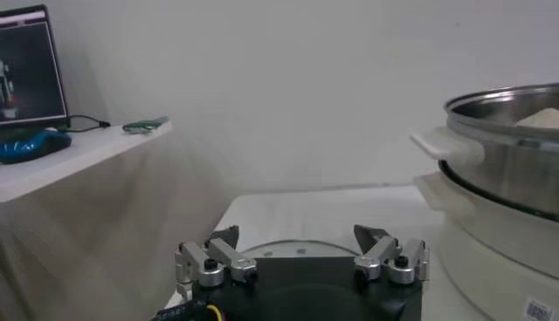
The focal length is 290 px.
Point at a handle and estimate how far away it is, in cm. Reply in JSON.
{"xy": [445, 145], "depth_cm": 28.6}
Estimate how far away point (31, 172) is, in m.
0.318
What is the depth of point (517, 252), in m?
0.258
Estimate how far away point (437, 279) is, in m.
0.375
